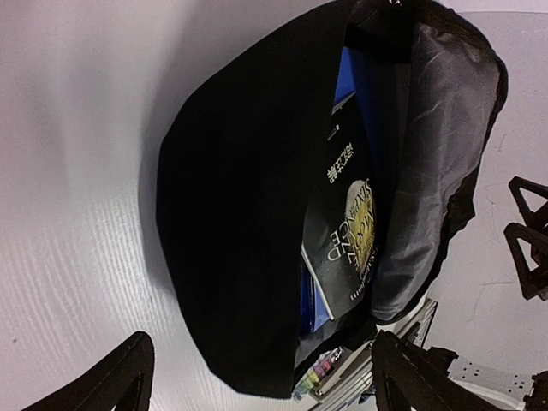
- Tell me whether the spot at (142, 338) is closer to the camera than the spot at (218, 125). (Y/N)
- Y.
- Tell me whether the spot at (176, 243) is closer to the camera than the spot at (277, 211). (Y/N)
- N.
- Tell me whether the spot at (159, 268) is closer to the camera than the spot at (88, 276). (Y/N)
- N.
